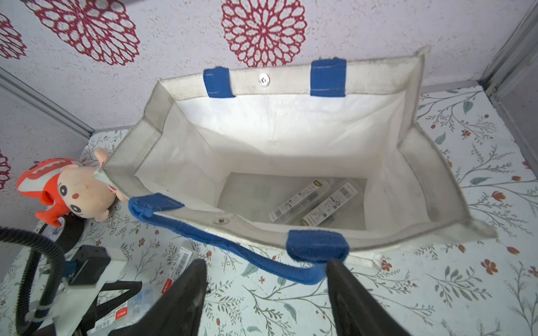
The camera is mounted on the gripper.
Compared with the fingertips, the canvas bag at 291,131 sits off to the side by 3 centimetres to the right.
Only counting the approach direction, the canvas bag at 291,131 is forward of the fingertip plane by 18 centimetres.
